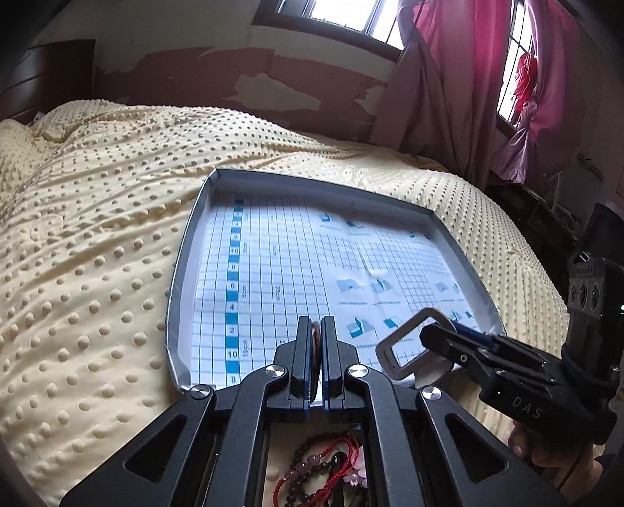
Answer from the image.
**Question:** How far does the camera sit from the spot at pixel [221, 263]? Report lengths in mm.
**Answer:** 204

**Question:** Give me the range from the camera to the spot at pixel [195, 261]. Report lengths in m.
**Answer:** 0.190

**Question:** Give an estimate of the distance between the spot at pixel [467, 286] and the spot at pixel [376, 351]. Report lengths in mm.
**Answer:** 215

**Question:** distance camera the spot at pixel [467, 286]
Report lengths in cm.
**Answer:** 29.3

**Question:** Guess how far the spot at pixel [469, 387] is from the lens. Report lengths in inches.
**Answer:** 7.4

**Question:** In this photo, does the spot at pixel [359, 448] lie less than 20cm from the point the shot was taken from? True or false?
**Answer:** true

